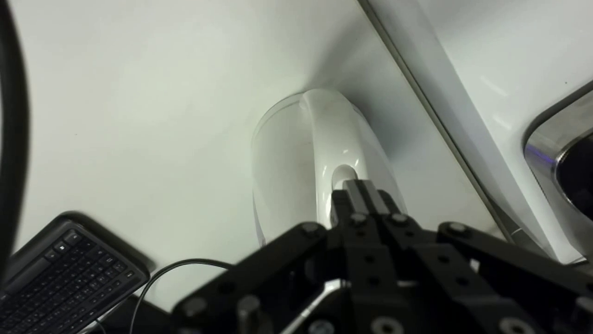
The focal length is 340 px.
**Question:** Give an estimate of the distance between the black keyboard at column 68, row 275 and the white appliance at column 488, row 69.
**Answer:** 608 mm.

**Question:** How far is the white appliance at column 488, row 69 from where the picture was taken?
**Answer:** 262 mm.

